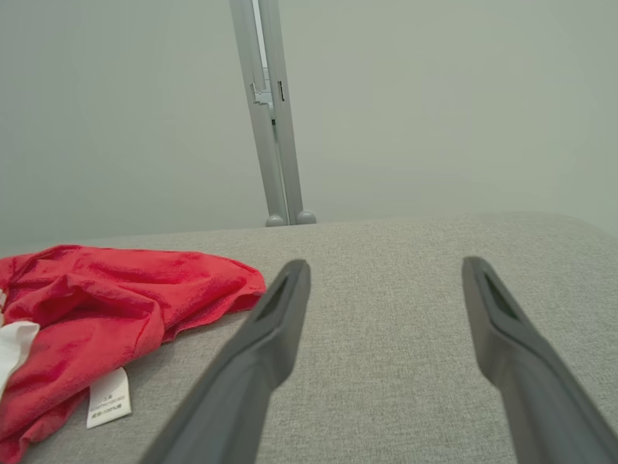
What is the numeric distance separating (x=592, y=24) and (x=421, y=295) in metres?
0.645

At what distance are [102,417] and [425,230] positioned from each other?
0.334 metres

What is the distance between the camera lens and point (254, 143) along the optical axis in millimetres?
718

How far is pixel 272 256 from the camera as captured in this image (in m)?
0.409

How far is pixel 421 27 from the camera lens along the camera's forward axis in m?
0.616

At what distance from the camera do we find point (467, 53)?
634 mm

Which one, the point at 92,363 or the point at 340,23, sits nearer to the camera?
the point at 92,363

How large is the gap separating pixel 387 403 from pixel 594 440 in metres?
0.195

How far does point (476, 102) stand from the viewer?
67.2cm

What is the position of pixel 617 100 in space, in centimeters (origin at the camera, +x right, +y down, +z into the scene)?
(60.2, -26.0, 66.5)

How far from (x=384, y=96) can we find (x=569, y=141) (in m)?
0.393

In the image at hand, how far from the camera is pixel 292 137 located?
713mm

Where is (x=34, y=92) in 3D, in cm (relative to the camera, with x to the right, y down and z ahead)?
(-43.2, -22.3, 67.4)

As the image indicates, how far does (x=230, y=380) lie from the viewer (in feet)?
0.249

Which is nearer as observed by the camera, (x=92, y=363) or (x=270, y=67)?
(x=92, y=363)

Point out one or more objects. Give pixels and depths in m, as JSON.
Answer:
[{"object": "garment", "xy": [91, 303], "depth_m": 0.309}]

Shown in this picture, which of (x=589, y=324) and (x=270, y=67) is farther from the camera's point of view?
(x=270, y=67)

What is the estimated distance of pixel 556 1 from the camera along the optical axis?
586 mm
